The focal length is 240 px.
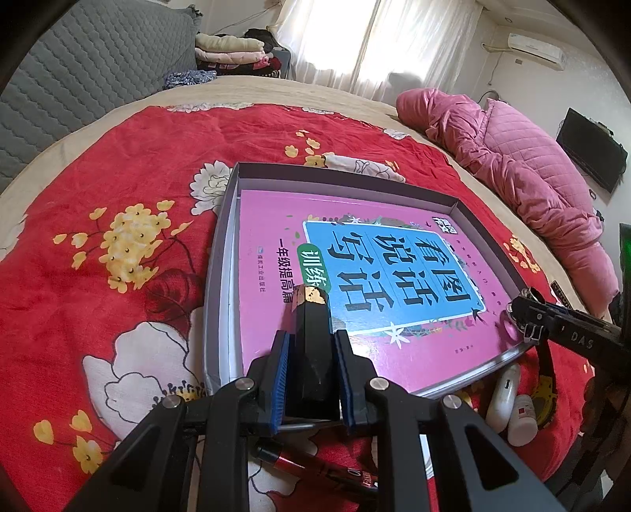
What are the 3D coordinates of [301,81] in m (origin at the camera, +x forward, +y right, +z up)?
(1.995, -0.120, 2.102)

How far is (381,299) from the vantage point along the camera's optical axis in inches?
6.85

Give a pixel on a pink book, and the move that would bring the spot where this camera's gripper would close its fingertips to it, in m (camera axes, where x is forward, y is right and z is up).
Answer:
[355,243], offset (0.079, 0.038, 0.062)

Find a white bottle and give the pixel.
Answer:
(523, 420)

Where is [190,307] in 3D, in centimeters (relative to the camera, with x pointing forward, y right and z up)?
(13.5, -7.5, -2.0)

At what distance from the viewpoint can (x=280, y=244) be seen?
190mm

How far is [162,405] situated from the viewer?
6.2 centimetres

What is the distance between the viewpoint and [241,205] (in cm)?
21.1

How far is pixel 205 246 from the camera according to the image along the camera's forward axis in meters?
0.17

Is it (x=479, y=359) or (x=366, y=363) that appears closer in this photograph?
(x=366, y=363)

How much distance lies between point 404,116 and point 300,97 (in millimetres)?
475

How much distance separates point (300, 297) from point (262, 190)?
0.15 meters

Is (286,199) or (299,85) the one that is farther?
(299,85)

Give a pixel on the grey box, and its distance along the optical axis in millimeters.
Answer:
[224, 236], 159 millimeters

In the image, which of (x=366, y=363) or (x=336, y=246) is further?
(x=336, y=246)

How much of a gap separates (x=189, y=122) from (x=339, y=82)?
2.52m

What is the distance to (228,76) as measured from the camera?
41.93 inches

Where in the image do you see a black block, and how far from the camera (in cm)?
(313, 355), 10.4 cm

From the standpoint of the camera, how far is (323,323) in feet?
0.39

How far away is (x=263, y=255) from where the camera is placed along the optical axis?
6.99 inches

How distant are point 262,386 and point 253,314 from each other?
6.8 cm
